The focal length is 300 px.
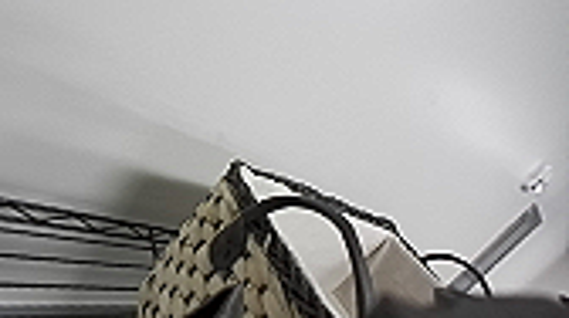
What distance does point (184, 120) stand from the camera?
1.319 ft

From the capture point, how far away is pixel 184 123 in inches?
15.92

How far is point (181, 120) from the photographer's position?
0.40m
